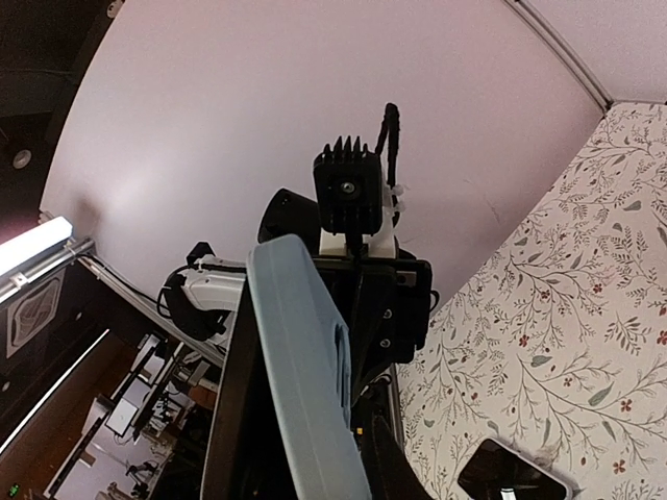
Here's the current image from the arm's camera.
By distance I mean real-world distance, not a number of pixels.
The distance of point <505, 427> from point <47, 136> is about 317.3 centimetres.
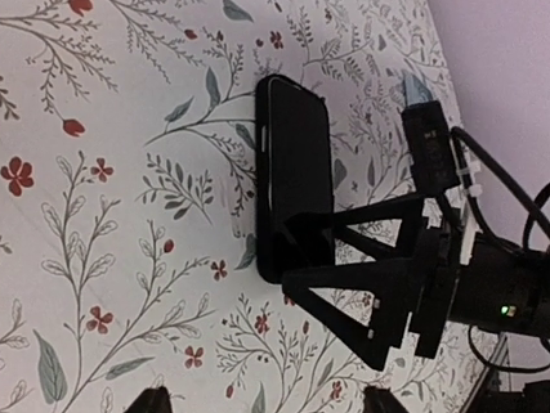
The distance of point <92, 268> from point <350, 149> is about 26.8 centimetres.
